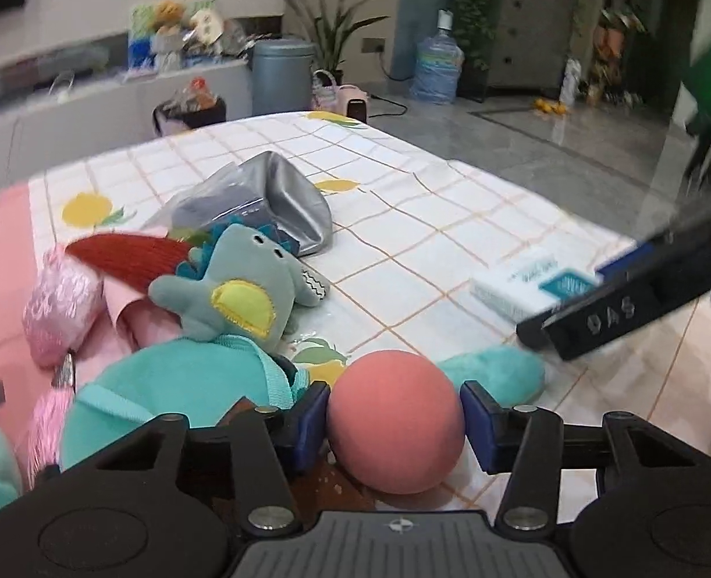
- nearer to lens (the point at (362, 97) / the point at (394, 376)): the point at (394, 376)
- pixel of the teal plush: (164, 382)
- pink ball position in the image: (395, 423)
